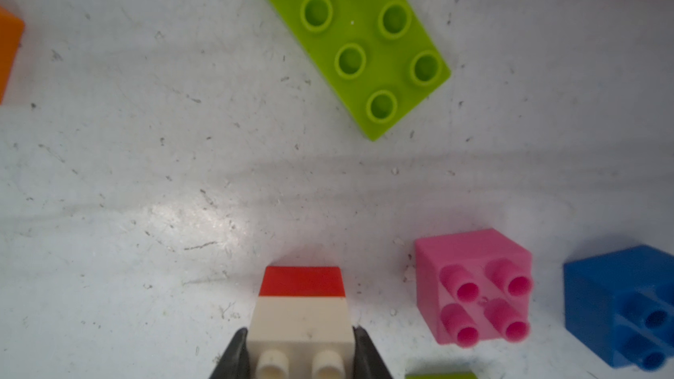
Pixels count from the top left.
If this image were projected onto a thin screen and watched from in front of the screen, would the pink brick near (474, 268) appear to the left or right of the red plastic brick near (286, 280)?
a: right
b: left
a
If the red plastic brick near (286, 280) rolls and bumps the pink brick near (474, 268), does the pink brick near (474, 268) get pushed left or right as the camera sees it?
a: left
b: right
b
